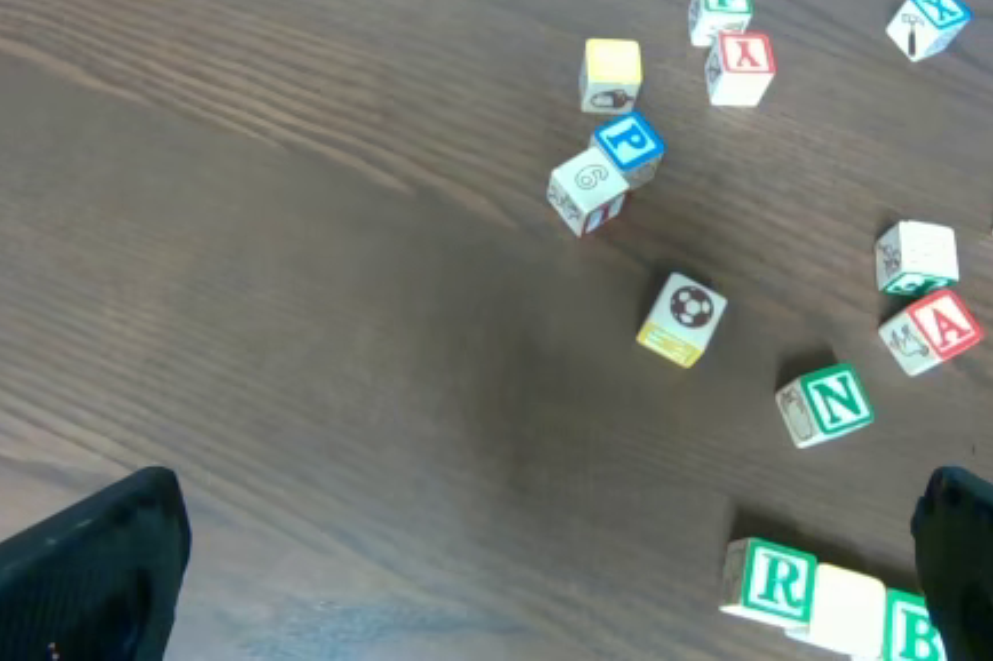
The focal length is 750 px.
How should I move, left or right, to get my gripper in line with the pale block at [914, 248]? Right.
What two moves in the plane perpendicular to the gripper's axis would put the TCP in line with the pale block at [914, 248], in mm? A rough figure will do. 190 mm to the right / 95 mm down.
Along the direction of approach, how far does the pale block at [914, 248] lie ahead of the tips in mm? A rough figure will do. 274 mm.
